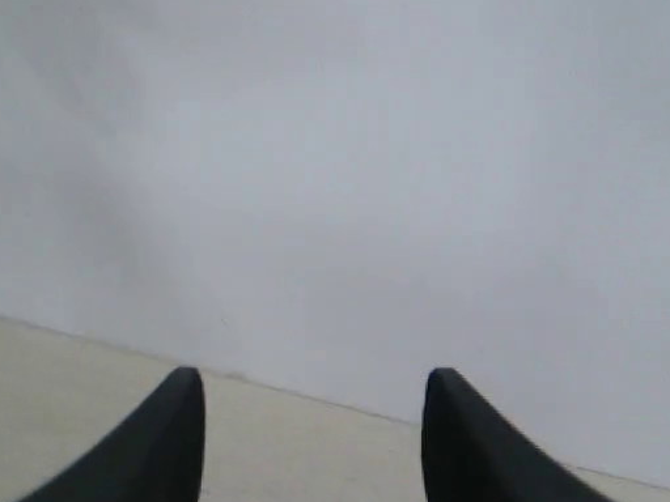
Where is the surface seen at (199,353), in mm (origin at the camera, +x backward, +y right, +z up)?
(-613, -129, -98)

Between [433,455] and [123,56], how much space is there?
0.424 metres

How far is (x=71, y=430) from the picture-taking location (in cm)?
55.8

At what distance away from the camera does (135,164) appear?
508mm

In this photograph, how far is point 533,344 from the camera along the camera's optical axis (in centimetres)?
49.8

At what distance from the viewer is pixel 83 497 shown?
0.245ft

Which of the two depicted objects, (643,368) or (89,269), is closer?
(643,368)

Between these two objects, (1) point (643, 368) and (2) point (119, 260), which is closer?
(1) point (643, 368)

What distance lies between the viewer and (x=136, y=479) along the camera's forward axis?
0.259ft

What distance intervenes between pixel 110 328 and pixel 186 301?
0.103 m

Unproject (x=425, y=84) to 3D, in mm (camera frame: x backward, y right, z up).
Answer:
(-407, 57, 105)

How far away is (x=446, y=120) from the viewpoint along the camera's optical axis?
1.366 feet

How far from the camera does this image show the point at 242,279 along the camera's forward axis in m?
0.545

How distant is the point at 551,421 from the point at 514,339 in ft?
0.294

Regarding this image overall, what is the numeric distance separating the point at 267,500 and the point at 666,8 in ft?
1.419

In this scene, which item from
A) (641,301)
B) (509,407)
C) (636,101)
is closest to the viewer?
(636,101)

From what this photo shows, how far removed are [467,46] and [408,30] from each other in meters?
0.037

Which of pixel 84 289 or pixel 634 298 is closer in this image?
pixel 634 298

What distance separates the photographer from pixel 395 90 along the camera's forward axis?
416 mm

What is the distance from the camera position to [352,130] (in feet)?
1.441

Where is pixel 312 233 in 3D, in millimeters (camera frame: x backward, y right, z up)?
(-498, -18, 14)

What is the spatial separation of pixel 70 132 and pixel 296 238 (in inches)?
7.81

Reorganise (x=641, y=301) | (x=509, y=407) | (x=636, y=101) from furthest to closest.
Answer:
(x=509, y=407)
(x=641, y=301)
(x=636, y=101)
